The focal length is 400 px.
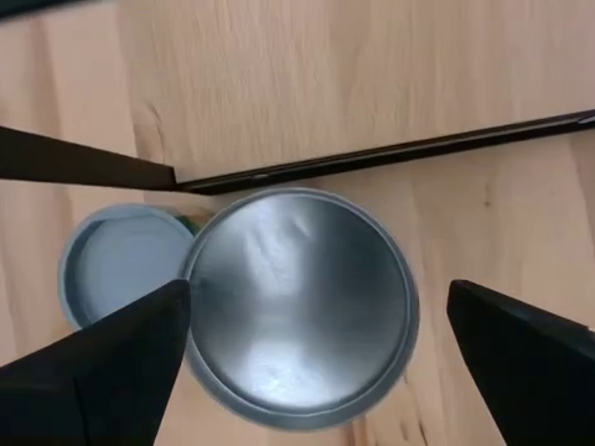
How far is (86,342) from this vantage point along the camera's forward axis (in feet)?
0.221

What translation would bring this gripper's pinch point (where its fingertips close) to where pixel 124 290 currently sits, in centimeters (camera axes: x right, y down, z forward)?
(-8.1, 0.9, 5.8)

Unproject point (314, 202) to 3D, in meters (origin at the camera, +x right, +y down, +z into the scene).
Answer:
(0.005, -0.006, 0.129)

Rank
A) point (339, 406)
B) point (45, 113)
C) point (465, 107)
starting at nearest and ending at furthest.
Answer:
1. point (339, 406)
2. point (465, 107)
3. point (45, 113)

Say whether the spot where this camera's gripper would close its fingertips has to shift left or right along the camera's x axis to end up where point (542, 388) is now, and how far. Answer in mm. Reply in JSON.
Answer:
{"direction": "right", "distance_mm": 37}

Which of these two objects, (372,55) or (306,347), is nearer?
(306,347)

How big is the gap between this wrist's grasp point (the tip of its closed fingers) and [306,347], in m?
0.028

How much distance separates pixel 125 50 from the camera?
8.47 inches

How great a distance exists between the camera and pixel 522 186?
0.197 m

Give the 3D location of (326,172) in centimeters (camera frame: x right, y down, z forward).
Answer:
(1.4, -2.5, 20.1)

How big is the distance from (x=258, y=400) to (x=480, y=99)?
0.549 feet

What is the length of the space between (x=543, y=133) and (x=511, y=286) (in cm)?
7.5

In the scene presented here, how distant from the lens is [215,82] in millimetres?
210

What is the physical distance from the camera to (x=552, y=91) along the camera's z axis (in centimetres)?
19.3

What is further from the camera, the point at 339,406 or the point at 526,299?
the point at 526,299

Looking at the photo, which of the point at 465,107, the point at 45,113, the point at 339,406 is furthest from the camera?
the point at 45,113

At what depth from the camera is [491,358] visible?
0.089m

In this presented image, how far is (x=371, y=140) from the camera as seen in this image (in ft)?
0.661

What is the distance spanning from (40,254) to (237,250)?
0.523ft

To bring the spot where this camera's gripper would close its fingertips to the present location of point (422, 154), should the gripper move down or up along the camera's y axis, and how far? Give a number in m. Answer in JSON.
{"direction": "up", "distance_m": 0.053}

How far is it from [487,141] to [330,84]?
81 mm

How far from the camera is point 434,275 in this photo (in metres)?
0.201

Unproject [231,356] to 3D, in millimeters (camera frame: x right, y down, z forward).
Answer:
(-21, 43, 127)

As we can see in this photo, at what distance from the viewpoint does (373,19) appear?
198 millimetres

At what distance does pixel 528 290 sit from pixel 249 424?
0.159m

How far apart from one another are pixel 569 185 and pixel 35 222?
28.3cm

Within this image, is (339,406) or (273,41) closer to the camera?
(339,406)
